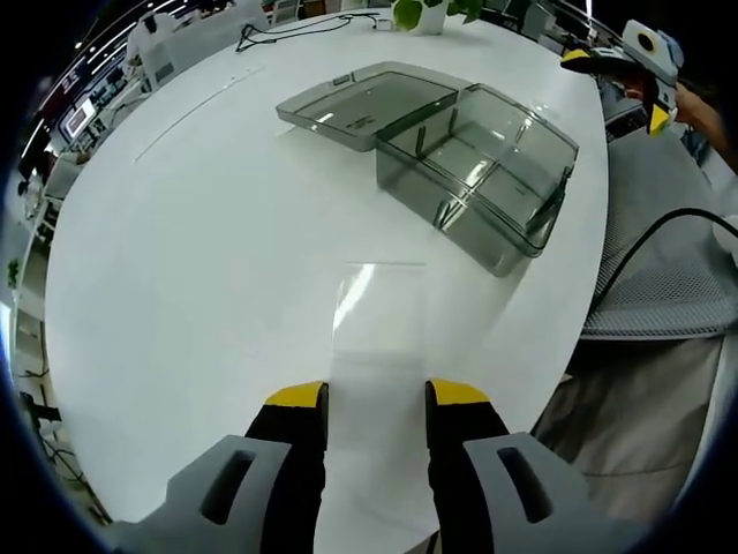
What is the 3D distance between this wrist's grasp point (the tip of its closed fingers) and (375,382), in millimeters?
8

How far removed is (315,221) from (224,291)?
0.079m

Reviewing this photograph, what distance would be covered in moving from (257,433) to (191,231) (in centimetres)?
17.1

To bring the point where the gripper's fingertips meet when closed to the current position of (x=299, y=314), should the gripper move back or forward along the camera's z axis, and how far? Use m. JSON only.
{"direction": "forward", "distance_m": 0.020}

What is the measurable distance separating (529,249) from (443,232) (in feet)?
0.209

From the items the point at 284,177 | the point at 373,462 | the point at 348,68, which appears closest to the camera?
the point at 373,462

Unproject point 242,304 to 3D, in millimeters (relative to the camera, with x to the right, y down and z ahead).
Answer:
(-83, 18, 137)

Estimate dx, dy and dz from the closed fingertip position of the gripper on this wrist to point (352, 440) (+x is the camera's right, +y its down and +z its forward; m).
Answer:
(-0.015, 0.031, -0.005)

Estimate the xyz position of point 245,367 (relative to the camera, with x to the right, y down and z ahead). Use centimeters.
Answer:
(-7.7, 5.5, 12.3)

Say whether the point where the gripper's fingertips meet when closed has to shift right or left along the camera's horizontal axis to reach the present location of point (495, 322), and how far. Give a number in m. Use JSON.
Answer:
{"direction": "right", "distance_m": 0.071}

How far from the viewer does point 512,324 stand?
13.3 centimetres

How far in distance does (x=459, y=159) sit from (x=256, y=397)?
228 mm

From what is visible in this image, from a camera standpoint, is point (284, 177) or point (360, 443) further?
point (284, 177)

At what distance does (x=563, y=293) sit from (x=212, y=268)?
25.6 cm

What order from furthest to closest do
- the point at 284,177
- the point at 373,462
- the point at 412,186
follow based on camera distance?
the point at 284,177 → the point at 412,186 → the point at 373,462

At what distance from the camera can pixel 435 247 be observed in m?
0.151

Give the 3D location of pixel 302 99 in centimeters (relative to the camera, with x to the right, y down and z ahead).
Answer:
(-6.6, -16.2, 17.4)

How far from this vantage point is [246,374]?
0.122m

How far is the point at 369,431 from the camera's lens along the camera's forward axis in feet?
0.370

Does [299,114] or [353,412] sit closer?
[353,412]

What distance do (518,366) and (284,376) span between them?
5.52 inches

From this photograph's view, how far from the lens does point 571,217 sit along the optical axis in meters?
0.166

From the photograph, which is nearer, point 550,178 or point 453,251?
point 453,251

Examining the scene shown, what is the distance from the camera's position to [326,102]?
179 mm

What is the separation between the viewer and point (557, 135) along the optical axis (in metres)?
0.147

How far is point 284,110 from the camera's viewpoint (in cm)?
16.2

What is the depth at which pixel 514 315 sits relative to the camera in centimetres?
13.5
